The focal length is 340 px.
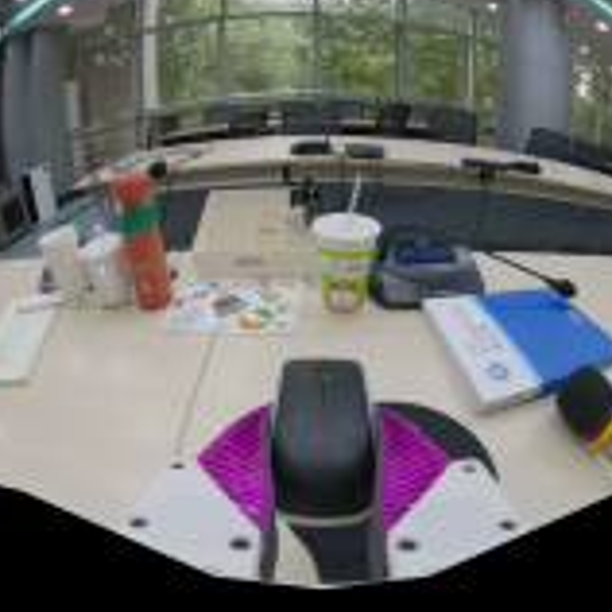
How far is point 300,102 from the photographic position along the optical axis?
360.3 cm

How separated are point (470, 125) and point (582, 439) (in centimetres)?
306.0

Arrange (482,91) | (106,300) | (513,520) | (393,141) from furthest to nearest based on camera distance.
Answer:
(482,91), (393,141), (106,300), (513,520)

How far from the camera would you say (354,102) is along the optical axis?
149.94 inches

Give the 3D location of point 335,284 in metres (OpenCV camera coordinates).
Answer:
(0.040, -0.029, 0.467)

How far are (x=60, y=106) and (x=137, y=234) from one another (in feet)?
17.718

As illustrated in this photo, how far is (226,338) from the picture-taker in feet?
1.534

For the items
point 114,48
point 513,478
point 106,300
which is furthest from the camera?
point 114,48

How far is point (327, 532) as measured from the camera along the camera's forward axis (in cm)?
24.5

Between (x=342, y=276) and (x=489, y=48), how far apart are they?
5.989m

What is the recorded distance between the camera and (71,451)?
0.965ft

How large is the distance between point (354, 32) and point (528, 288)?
5.074 metres

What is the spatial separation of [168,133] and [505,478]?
14.123ft

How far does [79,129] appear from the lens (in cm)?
400.9

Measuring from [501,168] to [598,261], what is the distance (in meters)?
1.030

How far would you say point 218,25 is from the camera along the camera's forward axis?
3524 millimetres

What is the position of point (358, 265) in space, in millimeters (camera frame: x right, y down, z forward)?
(70, -54, 447)

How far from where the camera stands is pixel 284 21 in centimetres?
359.0

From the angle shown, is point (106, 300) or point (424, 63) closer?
point (106, 300)

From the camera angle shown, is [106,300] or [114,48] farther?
[114,48]

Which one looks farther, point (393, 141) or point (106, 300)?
point (393, 141)

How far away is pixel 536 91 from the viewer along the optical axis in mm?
2544

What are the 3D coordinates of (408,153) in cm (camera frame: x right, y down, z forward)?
(55.4, -82.7, 165.0)
